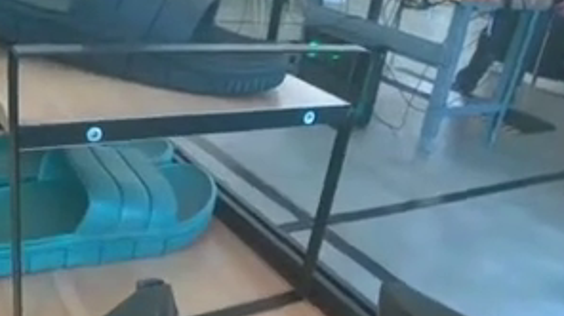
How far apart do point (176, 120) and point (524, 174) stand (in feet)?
10.50

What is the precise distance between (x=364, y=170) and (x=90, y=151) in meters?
2.54

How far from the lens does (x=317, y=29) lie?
3.54 metres

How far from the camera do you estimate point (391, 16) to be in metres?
3.67

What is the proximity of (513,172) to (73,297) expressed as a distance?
10.283 ft

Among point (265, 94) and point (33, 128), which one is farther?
point (265, 94)

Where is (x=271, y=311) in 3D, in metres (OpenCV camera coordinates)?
(-0.008, 0.107, 0.420)

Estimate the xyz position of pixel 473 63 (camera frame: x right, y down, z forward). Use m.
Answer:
(1.017, -0.495, 3.487)

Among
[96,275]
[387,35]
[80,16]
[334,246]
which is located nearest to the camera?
[80,16]

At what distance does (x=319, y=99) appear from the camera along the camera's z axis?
373 millimetres

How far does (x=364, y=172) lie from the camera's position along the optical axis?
293.3 centimetres

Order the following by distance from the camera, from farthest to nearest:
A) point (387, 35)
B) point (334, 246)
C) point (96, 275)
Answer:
point (387, 35) > point (334, 246) > point (96, 275)

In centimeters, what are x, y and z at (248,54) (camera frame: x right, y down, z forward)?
(-1.9, -5.6, 34.1)

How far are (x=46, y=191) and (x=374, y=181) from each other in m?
2.44

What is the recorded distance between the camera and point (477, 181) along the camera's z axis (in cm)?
303.3

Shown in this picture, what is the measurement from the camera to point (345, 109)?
377 mm

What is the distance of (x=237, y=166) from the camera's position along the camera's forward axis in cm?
275.6

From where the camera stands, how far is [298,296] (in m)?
0.44

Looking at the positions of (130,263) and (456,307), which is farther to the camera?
(456,307)

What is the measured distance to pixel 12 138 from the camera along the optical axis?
0.27 m

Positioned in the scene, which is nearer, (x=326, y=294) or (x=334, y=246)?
(x=326, y=294)

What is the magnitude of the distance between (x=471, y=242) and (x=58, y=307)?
88.23 inches

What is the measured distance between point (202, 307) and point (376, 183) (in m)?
2.45
